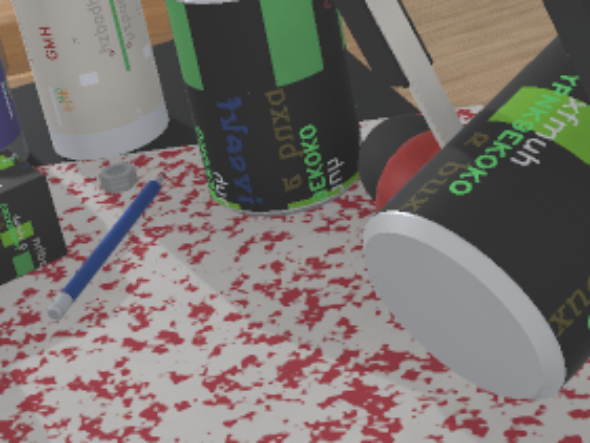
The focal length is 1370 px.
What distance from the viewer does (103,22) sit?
0.676 meters

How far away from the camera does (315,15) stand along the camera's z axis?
0.582 metres

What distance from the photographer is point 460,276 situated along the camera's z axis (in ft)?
1.288

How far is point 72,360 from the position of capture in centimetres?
54.4

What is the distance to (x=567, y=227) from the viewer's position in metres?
0.392

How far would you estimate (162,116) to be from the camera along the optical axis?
0.723m

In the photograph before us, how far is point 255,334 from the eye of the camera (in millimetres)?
538

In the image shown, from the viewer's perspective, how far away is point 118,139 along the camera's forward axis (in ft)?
2.310
